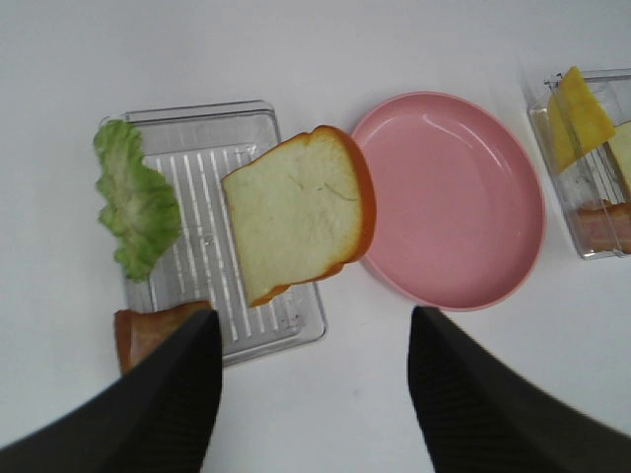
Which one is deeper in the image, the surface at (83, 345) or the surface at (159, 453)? the surface at (83, 345)
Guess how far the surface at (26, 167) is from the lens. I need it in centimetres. 37.6 centimetres
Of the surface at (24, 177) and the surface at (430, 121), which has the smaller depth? the surface at (24, 177)
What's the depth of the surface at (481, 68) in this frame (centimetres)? 53.7 centimetres
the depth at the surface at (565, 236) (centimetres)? 50.5 centimetres
